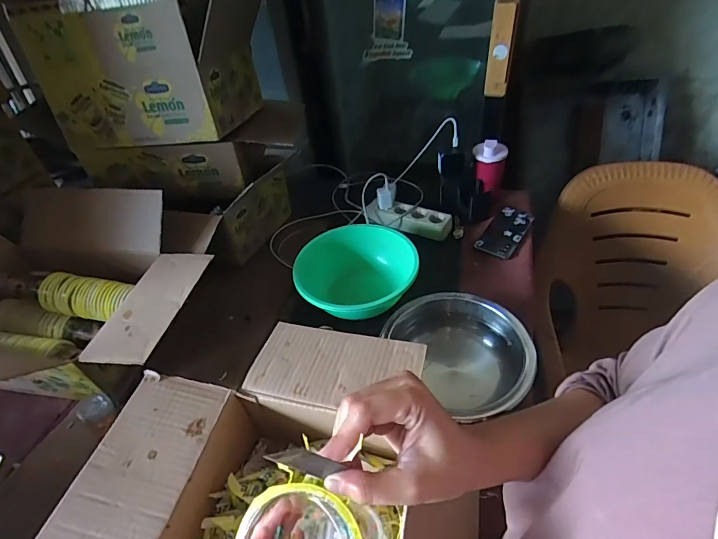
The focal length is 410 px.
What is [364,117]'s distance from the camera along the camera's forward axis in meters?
1.384

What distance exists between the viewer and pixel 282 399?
1.716 ft

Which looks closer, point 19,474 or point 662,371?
point 662,371

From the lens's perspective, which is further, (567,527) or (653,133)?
(653,133)

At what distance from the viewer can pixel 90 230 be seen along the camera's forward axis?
2.610ft

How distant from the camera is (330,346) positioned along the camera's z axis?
22.80 inches

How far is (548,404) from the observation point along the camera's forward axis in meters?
0.343

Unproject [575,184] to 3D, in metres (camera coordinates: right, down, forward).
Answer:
(0.571, -0.224, 1.080)

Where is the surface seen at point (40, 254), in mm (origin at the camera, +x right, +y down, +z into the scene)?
(-635, -29, 816)

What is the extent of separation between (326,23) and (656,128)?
127.0 centimetres

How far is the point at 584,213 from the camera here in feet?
3.612

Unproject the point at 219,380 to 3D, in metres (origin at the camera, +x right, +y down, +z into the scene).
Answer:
(-0.242, 0.192, 0.710)

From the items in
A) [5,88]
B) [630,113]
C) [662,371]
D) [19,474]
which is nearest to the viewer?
[662,371]

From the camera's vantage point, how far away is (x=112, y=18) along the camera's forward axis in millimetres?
681

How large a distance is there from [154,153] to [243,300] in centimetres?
34.6

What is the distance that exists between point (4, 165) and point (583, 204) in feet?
4.480

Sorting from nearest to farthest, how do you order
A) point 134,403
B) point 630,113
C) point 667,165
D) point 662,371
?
point 662,371
point 134,403
point 667,165
point 630,113

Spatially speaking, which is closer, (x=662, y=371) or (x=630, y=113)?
(x=662, y=371)

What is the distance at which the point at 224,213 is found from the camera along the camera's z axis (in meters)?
0.819

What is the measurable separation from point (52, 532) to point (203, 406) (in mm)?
178

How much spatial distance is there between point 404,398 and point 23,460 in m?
0.693

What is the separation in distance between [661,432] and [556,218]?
99.3 cm

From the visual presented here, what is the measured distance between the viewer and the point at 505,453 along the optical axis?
28.2 cm
